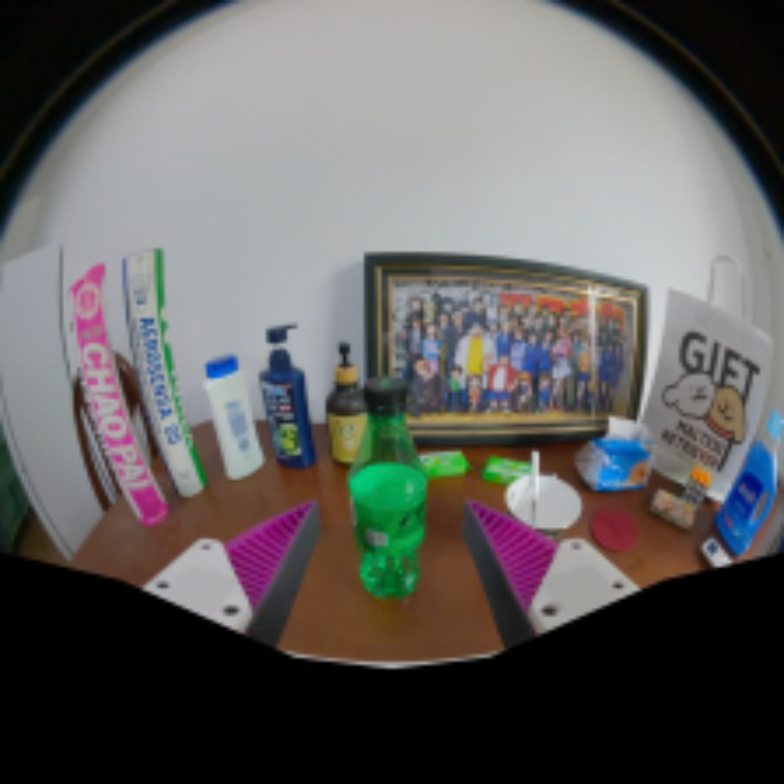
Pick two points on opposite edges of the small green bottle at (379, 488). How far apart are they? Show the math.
Real size ≈ 5.7 cm
Opposite edges: (351, 488), (425, 488)
Size in the image = 425 - 351 = 74 px
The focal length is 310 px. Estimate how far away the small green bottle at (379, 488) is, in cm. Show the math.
Distance = focal length × real size / size in the image = 310 × 5.7 / 74 = 23.9 cm
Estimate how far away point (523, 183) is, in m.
0.471
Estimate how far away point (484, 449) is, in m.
0.560
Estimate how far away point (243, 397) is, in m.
0.450
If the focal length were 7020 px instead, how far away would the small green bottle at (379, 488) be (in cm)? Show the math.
Distance = focal length × real size / size in the image = 7020 × 5.7 / 74 = 540.7 cm
